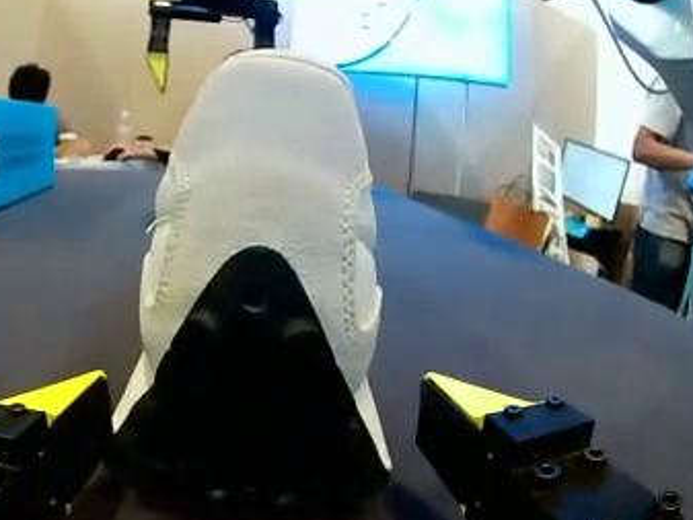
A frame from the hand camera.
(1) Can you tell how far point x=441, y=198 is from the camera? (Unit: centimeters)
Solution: 162.8 centimeters
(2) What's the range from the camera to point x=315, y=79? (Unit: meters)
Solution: 0.095 meters
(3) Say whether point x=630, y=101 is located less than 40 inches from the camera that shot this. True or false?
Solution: False
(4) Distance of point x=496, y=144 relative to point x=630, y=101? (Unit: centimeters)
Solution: 125.3 centimeters
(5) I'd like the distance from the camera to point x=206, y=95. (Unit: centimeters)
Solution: 9.1 centimeters
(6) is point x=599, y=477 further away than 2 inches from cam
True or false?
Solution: True
